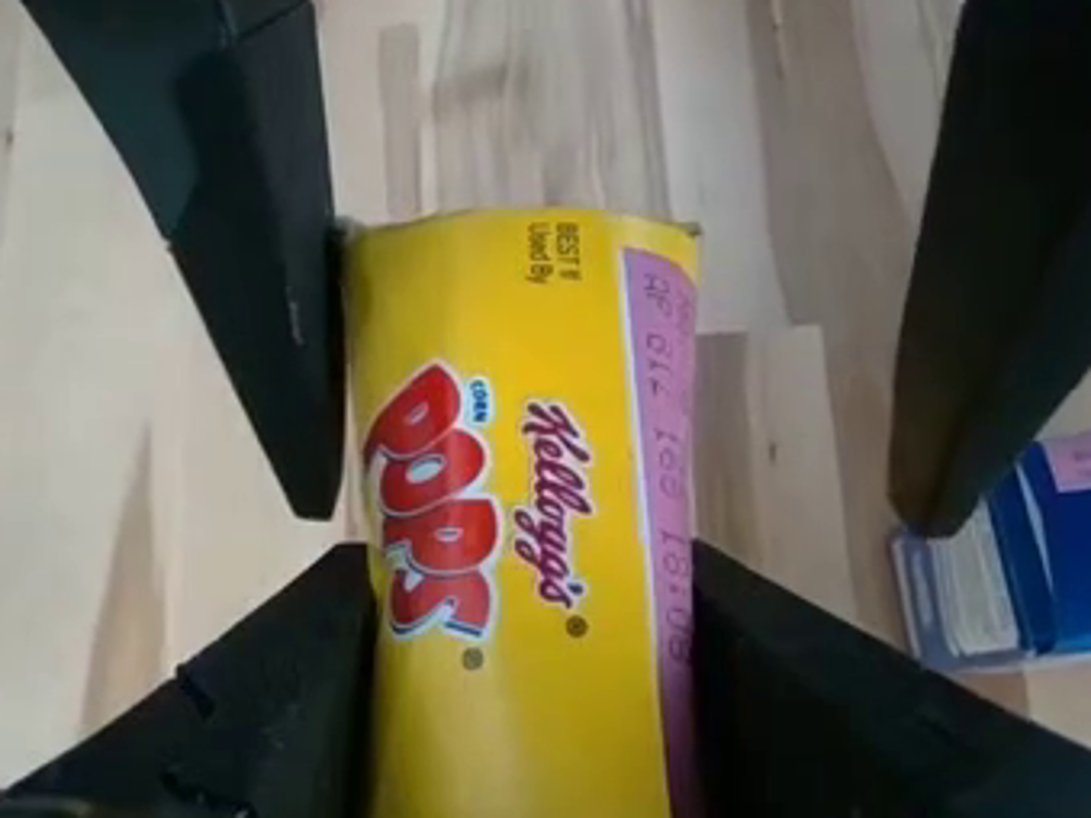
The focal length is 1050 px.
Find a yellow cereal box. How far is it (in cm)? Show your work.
Position in the image: (522, 307)
Edges: (371, 566), (686, 560)
Span in pixels = √((686 − 371)² + (566 − 560)²) = 315 px
True span ≈ 2.6 cm
Distance = focal length × true span / span in pixels = 1050 × 2.6 / 315 = 8.7 cm
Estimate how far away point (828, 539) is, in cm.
32.0
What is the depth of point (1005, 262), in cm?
9.6
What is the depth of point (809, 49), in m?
0.362
